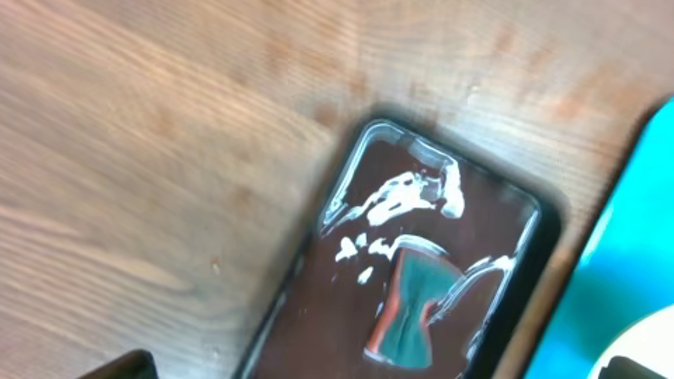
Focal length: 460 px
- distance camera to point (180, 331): 38 cm
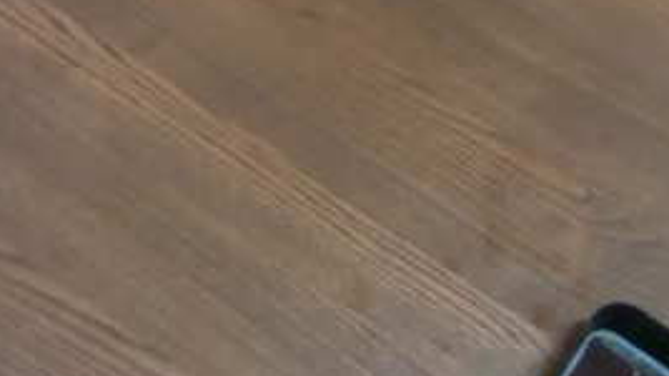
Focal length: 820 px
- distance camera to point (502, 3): 70 cm
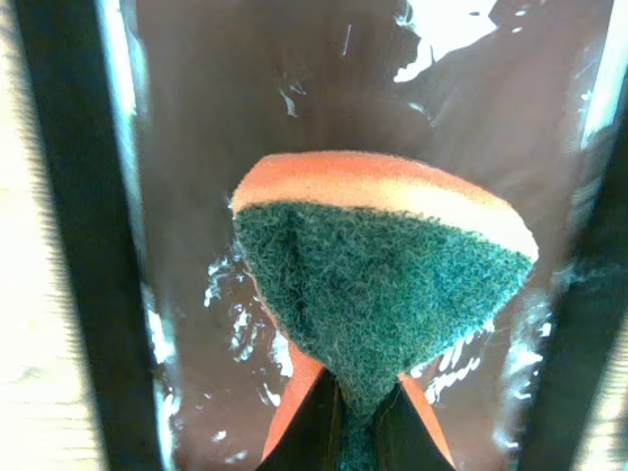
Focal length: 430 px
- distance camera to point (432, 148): 16 cm
